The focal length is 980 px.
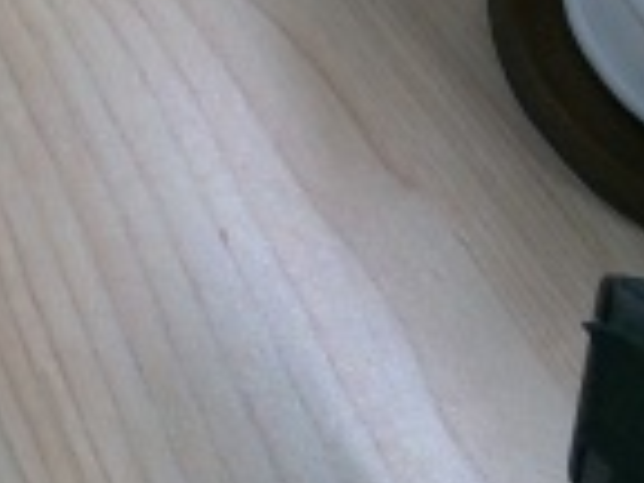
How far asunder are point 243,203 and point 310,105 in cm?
2.4

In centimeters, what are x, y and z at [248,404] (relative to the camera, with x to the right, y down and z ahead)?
(-1.2, 2.7, 15.9)

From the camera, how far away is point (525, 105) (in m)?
0.185

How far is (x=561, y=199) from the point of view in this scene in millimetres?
181

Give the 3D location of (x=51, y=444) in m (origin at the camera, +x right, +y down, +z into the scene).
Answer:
(-0.044, 0.033, 0.153)

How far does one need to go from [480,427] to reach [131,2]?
4.10 inches

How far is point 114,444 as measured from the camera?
154mm

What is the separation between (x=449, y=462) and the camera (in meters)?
0.159

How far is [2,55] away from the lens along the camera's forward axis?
0.184 m

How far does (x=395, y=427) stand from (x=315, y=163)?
50 millimetres

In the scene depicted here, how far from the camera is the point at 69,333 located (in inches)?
6.36

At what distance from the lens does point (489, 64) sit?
0.192 meters

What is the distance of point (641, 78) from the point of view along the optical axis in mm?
168

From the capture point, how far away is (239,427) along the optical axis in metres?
0.157

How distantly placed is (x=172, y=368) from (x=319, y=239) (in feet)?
0.114

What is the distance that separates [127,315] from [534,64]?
0.272ft

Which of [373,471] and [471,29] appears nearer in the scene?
[373,471]

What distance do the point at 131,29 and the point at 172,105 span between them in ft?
0.064

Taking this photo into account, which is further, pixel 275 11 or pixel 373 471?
pixel 275 11

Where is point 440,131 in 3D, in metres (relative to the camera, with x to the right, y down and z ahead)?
(0.020, -0.020, 0.185)
